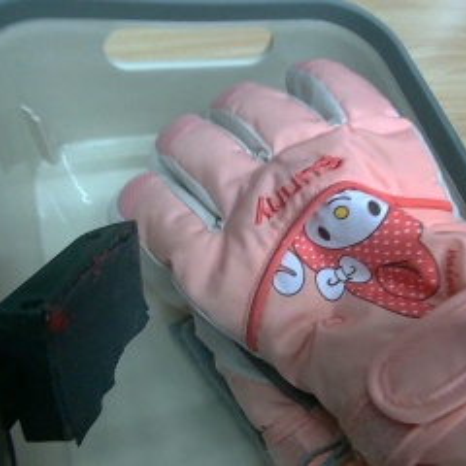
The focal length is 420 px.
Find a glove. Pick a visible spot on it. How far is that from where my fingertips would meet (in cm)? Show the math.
Where the fingertips would meet: pixel (307, 261), depth ≈ 11.4 cm
Glove: pixel (315, 247), depth ≈ 12.5 cm
Ahead = object depth - fingertip depth = 12.5 - 11.4 = 1.1 cm
Right of the fingertips ≈ 0.3 cm
Down from the fingertips ≈ -0.3 cm
Distance = √(ahead² + right² + down²) = √(1.1² + 0.3² + (-0.3)²) = 1.2 cm
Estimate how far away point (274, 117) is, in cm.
15.2
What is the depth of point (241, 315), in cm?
12.5
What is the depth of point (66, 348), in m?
0.07
